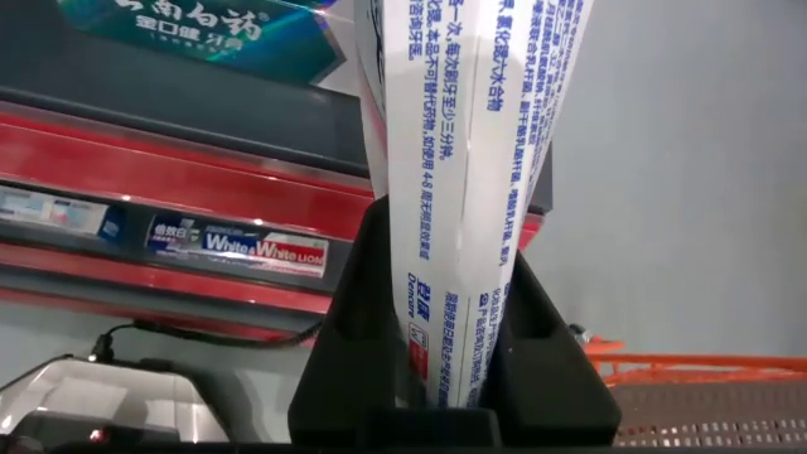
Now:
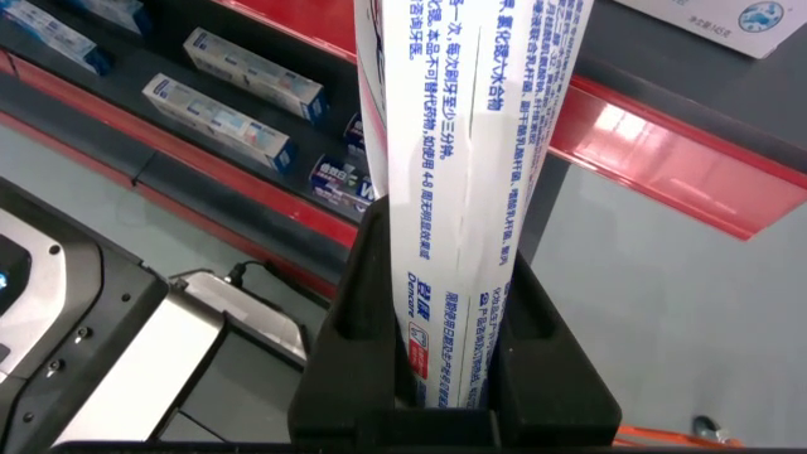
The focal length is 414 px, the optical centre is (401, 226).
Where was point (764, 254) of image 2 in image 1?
[587, 180]
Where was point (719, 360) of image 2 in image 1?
[574, 277]
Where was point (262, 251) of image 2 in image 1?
[129, 310]
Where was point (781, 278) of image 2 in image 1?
[602, 196]
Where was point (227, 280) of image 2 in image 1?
[92, 359]
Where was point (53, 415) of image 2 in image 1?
out of view
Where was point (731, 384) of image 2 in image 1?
[586, 293]
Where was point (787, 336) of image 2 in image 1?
[615, 242]
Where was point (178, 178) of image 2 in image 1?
out of view
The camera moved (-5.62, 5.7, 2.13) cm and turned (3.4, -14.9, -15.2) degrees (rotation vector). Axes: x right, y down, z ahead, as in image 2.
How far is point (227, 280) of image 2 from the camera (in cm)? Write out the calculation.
In image 1: (92, 359)
Lens distortion: small
Without the rotation = (92, 359) rotated by (-3.4, 14.9, 15.2) degrees = (209, 303)
Parallax in y = 303 − 280 = 23 px
Pixels from centre = 303 − 226 = 77 px
Depth = (focal length × move down − pixels from centre × move ahead) / parallax = (414 × 5.7 − 77 × 2.13) / 23 = (2359.8 − 164.01) / 23 = 2195.79 / 23 = 95.5 cm
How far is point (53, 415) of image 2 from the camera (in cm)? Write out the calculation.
In image 1: out of view, so can't triangulate
Depth by eye ≈ 26.2 cm
